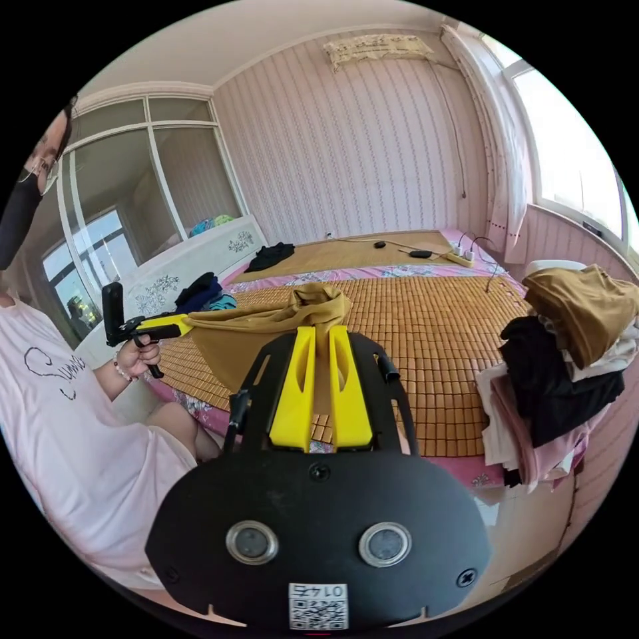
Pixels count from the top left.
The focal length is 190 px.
Work out how far the point at 228,214 is from the point at 255,275. I need it in feet. Roughly is fine.
Answer:
about 4 ft
If I drew a straight line from the point at 275,177 to the point at 200,226, how long would it be? I need it in feet. Roughly is fine.
Answer:
about 4 ft
Say the depth of the point at 255,275. I need it in feet. Roughly is fine.
Answer:
about 6 ft
